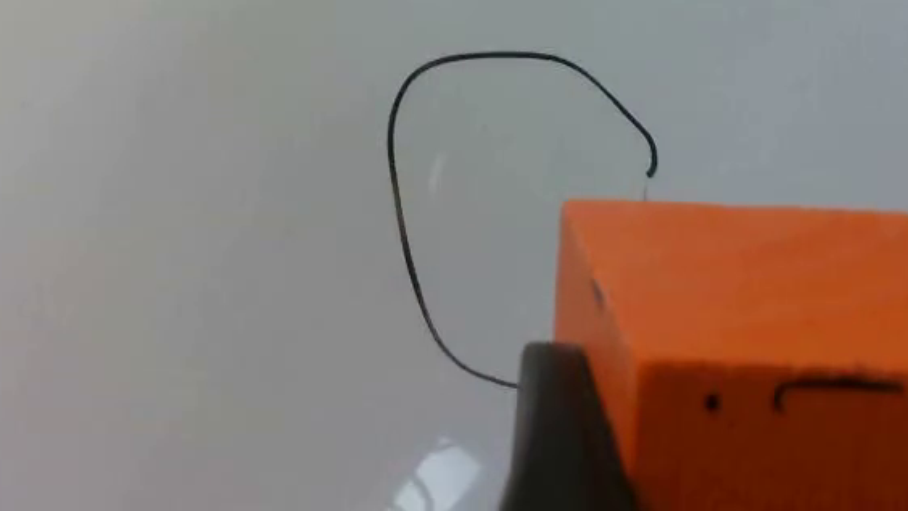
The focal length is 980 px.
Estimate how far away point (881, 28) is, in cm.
35.0
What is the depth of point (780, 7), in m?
0.345
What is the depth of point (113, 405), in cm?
28.6
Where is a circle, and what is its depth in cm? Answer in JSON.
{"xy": [509, 207], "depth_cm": 31.5}
